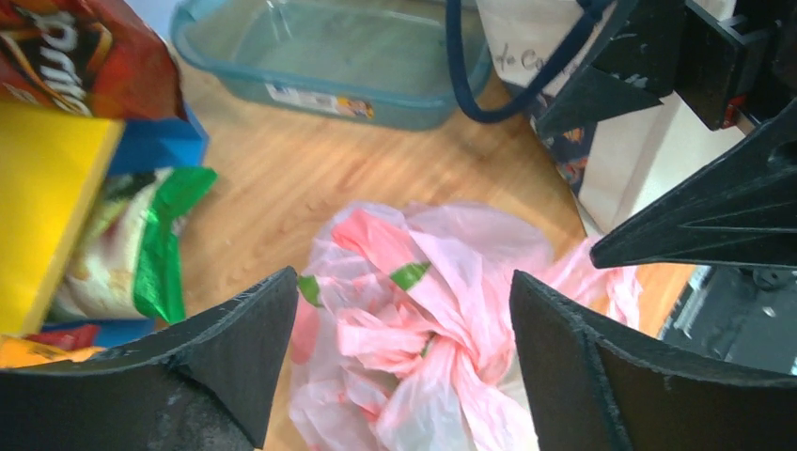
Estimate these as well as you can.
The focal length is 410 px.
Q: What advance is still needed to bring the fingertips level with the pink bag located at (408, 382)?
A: That'd be 0.8 cm.
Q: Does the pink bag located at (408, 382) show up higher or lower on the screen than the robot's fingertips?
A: The pink bag located at (408, 382) is lower in the image.
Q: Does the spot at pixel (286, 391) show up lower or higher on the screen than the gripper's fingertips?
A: The spot at pixel (286, 391) is lower in the camera image.
